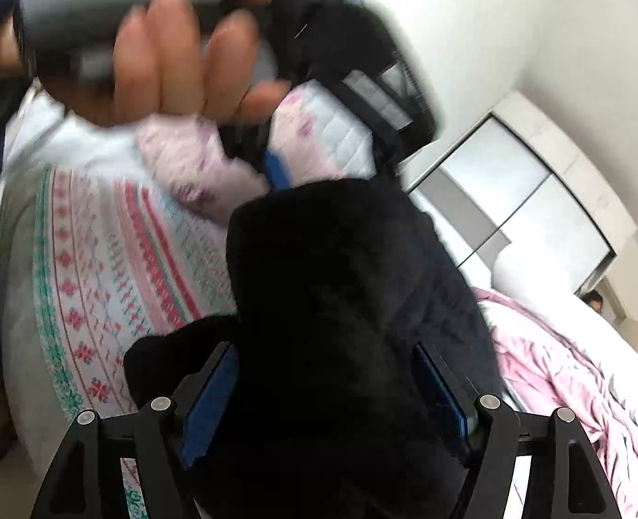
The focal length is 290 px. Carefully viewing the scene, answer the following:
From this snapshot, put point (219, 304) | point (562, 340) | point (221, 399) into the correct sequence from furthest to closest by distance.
1. point (562, 340)
2. point (219, 304)
3. point (221, 399)

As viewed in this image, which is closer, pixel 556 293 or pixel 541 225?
pixel 556 293

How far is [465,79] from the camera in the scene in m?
1.389

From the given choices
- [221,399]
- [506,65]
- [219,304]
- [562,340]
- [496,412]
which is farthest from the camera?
[506,65]

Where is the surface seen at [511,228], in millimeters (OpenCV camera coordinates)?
(1498, -248, 1851)

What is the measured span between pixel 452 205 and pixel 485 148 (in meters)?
0.591

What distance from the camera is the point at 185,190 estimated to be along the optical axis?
301 mm

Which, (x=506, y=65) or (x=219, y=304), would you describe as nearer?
(x=219, y=304)

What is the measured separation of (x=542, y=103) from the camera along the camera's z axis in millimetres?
1687

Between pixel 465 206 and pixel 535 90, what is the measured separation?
1.449m

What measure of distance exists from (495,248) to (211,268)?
2180mm

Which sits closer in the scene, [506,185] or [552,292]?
[552,292]

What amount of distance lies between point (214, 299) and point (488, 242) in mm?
2179

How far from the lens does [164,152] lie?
0.310 metres

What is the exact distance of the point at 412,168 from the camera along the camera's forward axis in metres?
1.993

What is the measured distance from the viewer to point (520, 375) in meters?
0.518

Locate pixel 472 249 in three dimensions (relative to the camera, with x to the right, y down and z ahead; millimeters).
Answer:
(1173, -82, 1969)

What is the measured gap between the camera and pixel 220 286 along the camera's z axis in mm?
273

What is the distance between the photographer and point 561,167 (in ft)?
5.220

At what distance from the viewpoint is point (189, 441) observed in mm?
62

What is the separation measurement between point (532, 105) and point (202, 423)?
2.818m

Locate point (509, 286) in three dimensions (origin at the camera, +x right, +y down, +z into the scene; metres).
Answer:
(0.488, 0.068, 0.612)

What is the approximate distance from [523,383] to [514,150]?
208.9 centimetres
